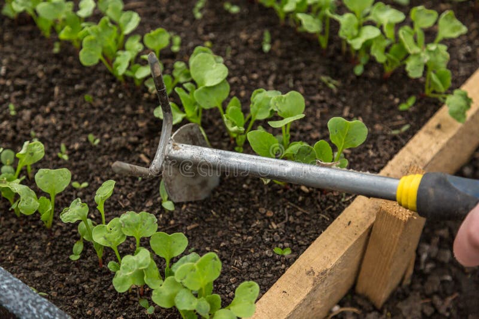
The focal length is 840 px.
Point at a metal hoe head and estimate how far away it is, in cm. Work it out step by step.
Position in the image: (167, 167)
Opposite edges: (148, 56), (186, 201)
Span in pixels = √((186 − 148)² + (201 − 56)²) = 150 px
Actual span ≈ 12.6 cm
Distance = focal length × actual span / span in pixels = 840 × 12.6 / 150 = 70.6 cm
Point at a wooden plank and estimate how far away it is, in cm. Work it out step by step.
Position in the image: (389, 250)
Opposite edges: (372, 302), (418, 167)
Span in pixels = √((418 − 372)² + (302 − 167)²) = 143 px
Actual span ≈ 12.0 cm
Distance = focal length × actual span / span in pixels = 840 × 12.0 / 143 = 70.5 cm
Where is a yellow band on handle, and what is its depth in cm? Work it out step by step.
Position in the image: (408, 191)
Opposite edges: (405, 207), (412, 175)
Span in pixels = √((412 − 405)² + (207 − 175)²) = 33 px
Actual span ≈ 2.4 cm
Distance = focal length × actual span / span in pixels = 840 × 2.4 / 33 = 61.1 cm
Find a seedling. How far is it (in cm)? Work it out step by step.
Position in the image: (434, 57)
Opposite edges: (419, 6), (457, 120)
Span in pixels = √((457 − 419)² + (120 − 6)²) = 120 px
Actual span ≈ 11.1 cm
Distance = focal length × actual span / span in pixels = 840 × 11.1 / 120 = 77.7 cm
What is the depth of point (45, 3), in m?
0.794
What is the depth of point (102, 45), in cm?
77.1
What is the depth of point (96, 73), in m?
0.821
